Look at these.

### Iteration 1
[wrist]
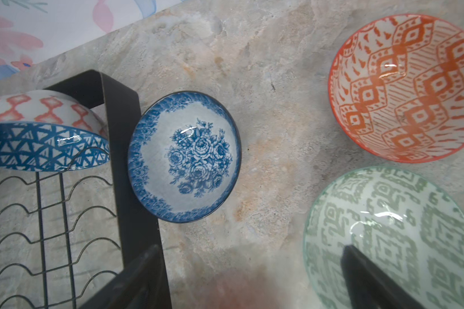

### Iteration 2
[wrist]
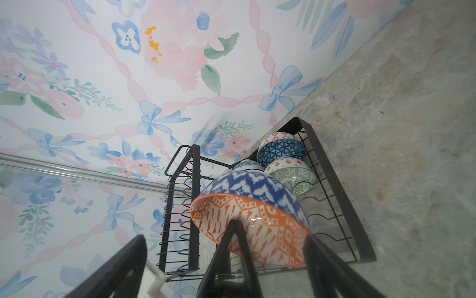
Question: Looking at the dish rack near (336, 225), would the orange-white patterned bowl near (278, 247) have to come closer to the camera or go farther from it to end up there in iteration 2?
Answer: farther

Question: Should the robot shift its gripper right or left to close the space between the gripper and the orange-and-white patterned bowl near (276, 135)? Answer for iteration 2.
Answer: right

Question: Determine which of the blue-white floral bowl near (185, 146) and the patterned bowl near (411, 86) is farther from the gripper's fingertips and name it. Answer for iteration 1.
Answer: patterned bowl

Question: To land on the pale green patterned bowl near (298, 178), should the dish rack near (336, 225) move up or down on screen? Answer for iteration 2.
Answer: up

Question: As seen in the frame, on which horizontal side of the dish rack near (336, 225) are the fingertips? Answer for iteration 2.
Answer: left

